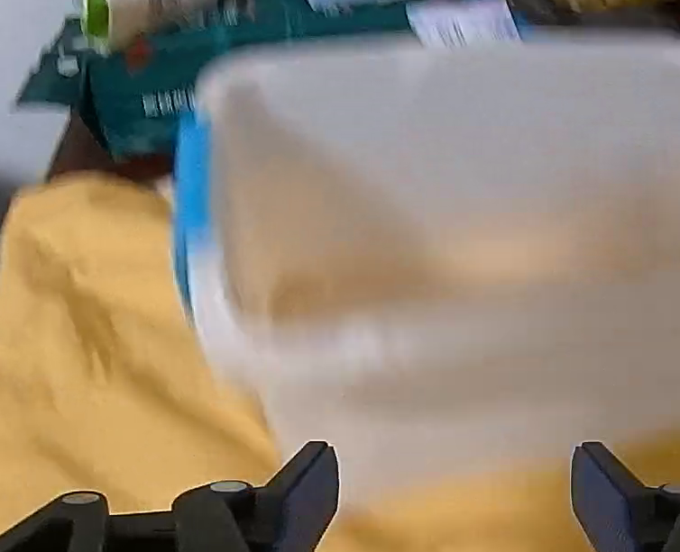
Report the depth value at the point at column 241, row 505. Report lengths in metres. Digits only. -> 0.102
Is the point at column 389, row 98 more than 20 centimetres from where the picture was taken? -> yes
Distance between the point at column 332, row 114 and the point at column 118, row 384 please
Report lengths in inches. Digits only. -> 6.8
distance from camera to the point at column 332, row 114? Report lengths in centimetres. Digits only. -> 32.9
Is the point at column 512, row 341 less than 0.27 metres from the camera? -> yes
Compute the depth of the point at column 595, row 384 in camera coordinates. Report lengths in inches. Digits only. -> 9.6
